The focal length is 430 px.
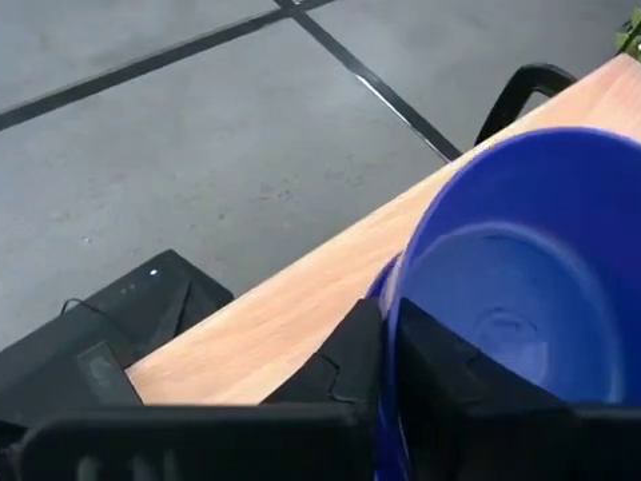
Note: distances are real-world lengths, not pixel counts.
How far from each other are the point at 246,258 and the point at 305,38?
1.115 m

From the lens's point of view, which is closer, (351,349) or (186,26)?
(351,349)

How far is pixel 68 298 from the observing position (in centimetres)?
124.8

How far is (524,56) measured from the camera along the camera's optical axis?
1.959m

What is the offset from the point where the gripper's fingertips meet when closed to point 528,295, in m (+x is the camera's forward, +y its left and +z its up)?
(0.037, -0.055, 0.001)

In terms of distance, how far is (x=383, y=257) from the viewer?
21.4cm

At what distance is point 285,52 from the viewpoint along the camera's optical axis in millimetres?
1848

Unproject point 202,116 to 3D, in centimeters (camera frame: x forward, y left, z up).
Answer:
(162.7, 43.4, 45.5)

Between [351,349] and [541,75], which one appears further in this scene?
[541,75]

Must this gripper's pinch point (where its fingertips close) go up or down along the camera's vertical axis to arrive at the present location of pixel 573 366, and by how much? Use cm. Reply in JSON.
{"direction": "down", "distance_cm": 2.4}

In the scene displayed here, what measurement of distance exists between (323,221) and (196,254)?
410 millimetres

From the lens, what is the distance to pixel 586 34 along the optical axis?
2097 millimetres

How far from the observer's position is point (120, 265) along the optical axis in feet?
4.298

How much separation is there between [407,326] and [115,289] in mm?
730

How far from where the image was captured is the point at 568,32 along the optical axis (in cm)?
208.9

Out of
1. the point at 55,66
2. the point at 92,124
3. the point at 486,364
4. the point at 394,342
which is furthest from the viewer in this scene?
the point at 55,66

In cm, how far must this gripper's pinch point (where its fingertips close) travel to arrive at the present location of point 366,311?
1.6

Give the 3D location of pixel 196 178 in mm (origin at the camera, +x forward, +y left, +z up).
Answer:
(1486, 414, 208)

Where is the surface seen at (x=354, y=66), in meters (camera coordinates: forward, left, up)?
(1.831, -0.146, 0.738)

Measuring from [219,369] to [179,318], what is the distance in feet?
1.848

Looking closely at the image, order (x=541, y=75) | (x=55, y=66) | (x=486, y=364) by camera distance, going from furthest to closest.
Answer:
(x=55, y=66) > (x=541, y=75) > (x=486, y=364)

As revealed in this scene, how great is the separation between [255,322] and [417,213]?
102mm

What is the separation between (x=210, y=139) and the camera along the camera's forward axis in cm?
157.7

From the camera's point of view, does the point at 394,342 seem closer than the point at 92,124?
Yes

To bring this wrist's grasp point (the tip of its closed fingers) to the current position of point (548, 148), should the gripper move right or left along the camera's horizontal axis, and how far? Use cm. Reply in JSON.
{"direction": "right", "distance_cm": 5.2}

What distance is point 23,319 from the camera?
1.210m

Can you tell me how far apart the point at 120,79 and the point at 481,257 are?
1.862m
